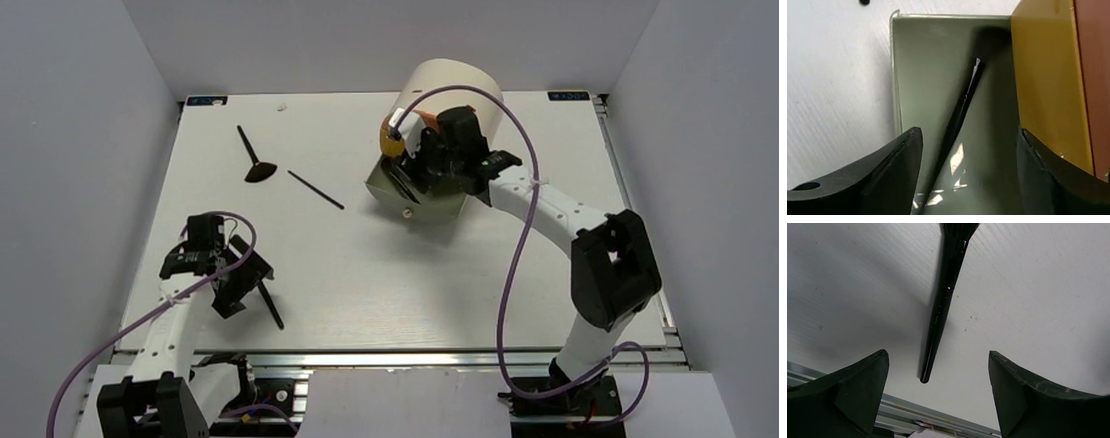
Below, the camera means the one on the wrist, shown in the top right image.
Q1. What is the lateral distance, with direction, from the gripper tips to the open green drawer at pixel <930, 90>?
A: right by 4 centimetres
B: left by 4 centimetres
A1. B

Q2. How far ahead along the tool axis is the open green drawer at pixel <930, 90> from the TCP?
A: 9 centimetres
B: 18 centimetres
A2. A

